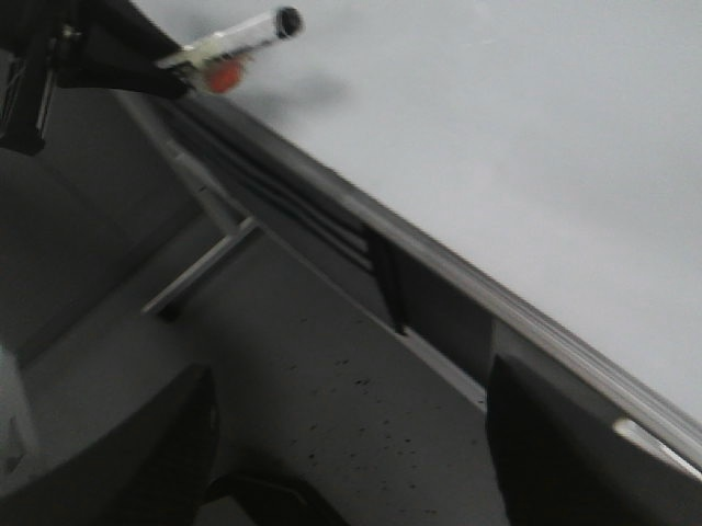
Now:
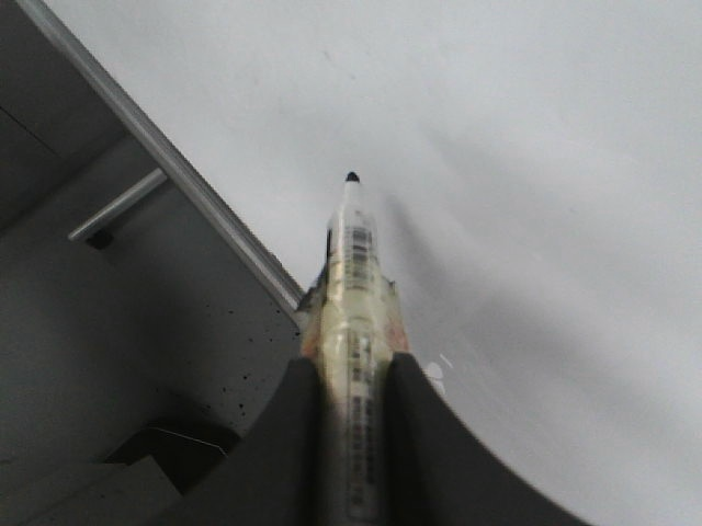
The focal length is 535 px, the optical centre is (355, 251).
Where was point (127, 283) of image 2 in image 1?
[199, 349]
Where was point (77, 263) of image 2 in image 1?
[153, 336]
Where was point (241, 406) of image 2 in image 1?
[312, 456]
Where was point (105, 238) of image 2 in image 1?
[175, 311]
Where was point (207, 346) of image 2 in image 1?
[275, 401]
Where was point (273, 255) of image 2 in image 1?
[336, 165]
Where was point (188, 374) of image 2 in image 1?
[258, 429]
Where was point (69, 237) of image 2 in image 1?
[147, 313]
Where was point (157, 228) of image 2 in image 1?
[223, 297]
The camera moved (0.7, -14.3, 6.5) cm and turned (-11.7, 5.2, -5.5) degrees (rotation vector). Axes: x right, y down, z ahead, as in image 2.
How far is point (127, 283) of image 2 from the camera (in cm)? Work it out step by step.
In image 1: (199, 349)
Lens distortion: small
Corrected for the turn = (199, 349) rotated by (11.7, -5.2, 5.5) degrees = (144, 222)
Parallax in y = 222 − 283 = -61 px
Pixels from centre = 222 − 251 = -29 px
Depth = (focal length × move down − pixels from centre × move ahead) / parallax = (535 × (-14.3) − (-29) × 6.5) / (-61) = (-7650.5 − (-188.5)) / (-61) = -7462 / (-61) = 122.3 cm
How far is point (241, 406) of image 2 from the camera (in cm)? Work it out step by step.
In image 1: (312, 456)
Lens distortion: small
Corrected for the turn = (312, 456) rotated by (11.7, -5.2, 5.5) degrees = (253, 333)
Parallax in y = 333 − 406 = -73 px
Pixels from centre = 333 − 251 = 82 px
Depth = (focal length × move down − pixels from centre × move ahead) / parallax = (535 × (-14.3) − 82 × 6.5) / (-73) = (-7650.5 − 533) / (-73) = -8183.5 / (-73) = 112.1 cm
